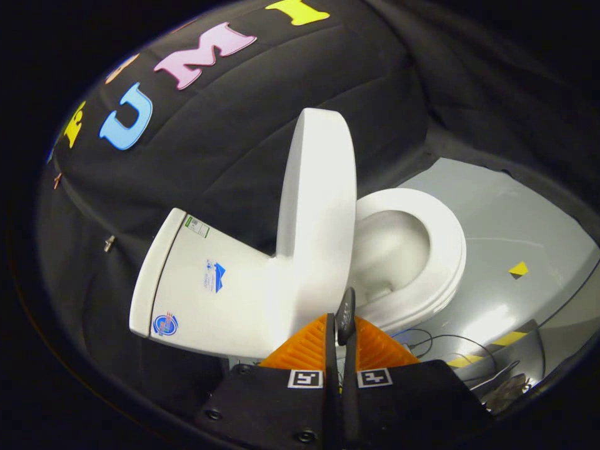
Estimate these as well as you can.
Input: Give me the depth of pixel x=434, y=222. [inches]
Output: 12
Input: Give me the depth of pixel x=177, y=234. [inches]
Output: 16
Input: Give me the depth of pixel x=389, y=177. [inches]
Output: 37
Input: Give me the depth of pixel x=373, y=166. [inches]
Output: 35
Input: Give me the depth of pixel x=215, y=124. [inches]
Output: 24
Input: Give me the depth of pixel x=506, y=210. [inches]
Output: 18
